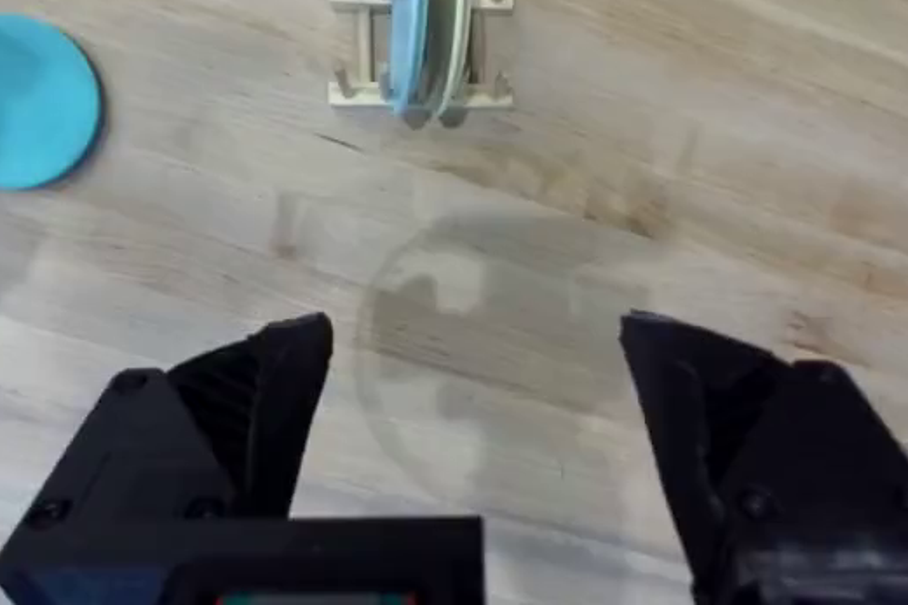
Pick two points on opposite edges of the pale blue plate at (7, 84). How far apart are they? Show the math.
Physical span ≈ 11.4 cm
Edges: (9, 16), (9, 189)
Span in pixels = 189 - 16 = 173 px
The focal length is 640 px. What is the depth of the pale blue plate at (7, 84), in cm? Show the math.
Depth = focal length × physical span / span in pixels = 640 × 11.4 / 173 = 42.2 cm
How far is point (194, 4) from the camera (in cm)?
43.6
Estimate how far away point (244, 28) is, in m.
0.44
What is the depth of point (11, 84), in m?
0.42
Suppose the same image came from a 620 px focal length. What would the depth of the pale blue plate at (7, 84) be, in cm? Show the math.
Depth = focal length × physical span / span in pixels = 620 × 11.4 / 173 = 40.9 cm
